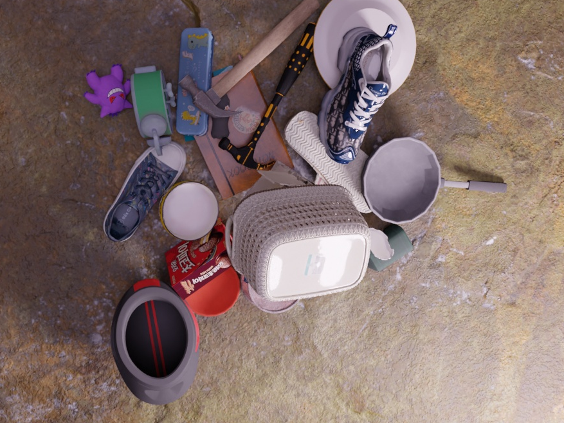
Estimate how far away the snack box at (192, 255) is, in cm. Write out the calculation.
Edges: (219, 219), (184, 298)
True size across the view ≈ 16.8 cm
Apparent size = sqrt((219 - 184)^2 + (298 - 219)^2) = 86 px
Focal length ≈ 590 px
Depth = focal length * true size / apparent size = 590 * 16.8 / 86 = 115.3 cm
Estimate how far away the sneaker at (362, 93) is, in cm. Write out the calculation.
Edges: (390, 23), (344, 163)
True size across the view ≈ 27.8 cm
Apparent size = sqrt((390 - 344)^2 + (163 - 23)^2) = 147 px
Depth = focal length * true size / apparent size = 590 * 27.8 / 147 = 111.6 cm
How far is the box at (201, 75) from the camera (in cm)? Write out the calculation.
Edges: (198, 27), (190, 136)
True size across the view ≈ 21.0 cm
Apparent size = sqrt((198 - 190)^2 + (136 - 27)^2) = 109 px
Depth = focal length * true size / apparent size = 590 * 21.0 / 109 = 113.7 cm
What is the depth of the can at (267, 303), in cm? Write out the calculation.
Edges: (239, 279), (295, 304)
True size across the view ≈ 12.6 cm
Apparent size = sqrt((295 - 239)^2 + (304 - 279)^2) = 61 px
Depth = focal length * true size / apparent size = 590 * 12.6 / 61 = 121.9 cm
